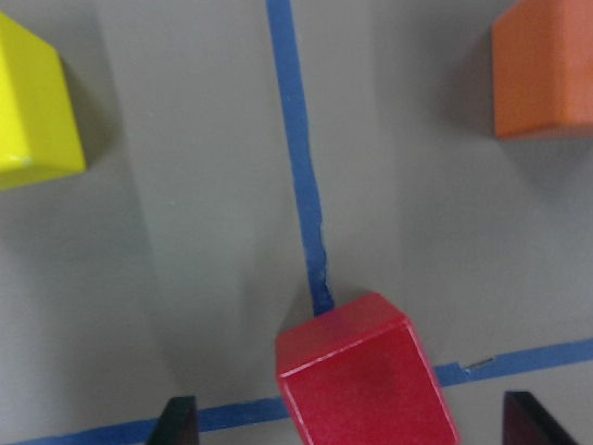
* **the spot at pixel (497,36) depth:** 0.224 m.
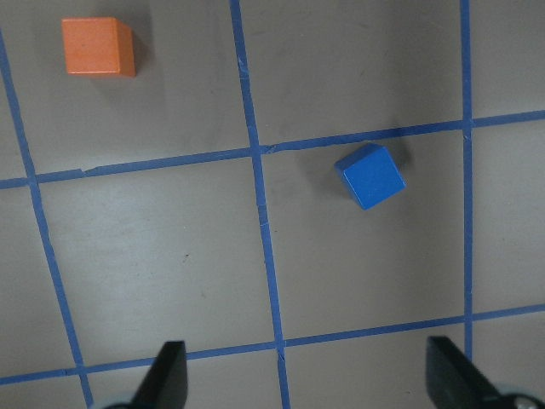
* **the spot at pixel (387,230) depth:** 0.463 m.
